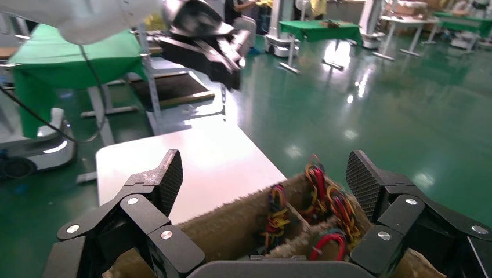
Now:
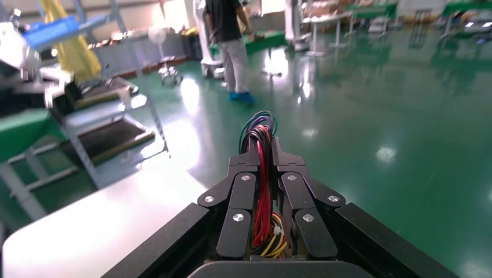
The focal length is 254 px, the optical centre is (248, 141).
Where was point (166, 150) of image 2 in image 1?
[222, 113]
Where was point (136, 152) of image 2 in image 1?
[195, 107]
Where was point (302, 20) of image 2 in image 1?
[381, 16]
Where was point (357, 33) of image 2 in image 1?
[436, 44]
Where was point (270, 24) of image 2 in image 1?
[344, 13]
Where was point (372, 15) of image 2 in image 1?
[460, 28]
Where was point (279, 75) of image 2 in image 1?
[341, 68]
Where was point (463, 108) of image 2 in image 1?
out of view
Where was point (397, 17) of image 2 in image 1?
[490, 36]
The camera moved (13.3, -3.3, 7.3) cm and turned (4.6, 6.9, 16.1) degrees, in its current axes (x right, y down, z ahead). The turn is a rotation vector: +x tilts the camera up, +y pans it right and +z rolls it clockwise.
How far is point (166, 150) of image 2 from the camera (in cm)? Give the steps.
In image 1: (222, 113)
Lens distortion: small
With the camera's turn undone = (222, 113) rotated by (-4.6, -6.9, -16.1) degrees = (187, 146)
Parallax in x = 187 - 166 = 21 px
Pixels from centre = 187 - 248 = -61 px
Depth = (focal length * move right - pixels from centre * move ahead) / parallax = (254 * 13.3 - (-61) * 7.3) / 21 = (3378.2 - (-445.3)) / 21 = 3823.5 / 21 = 182.1 cm
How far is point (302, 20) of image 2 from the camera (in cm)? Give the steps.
In image 1: (381, 16)
Lens distortion: small
With the camera's turn undone = (381, 16) rotated by (-4.6, -6.9, -16.1) degrees = (307, 20)
Parallax in x = 307 - 302 = 5 px, too small to triangulate
Estimated depth ≈ 602.2 cm
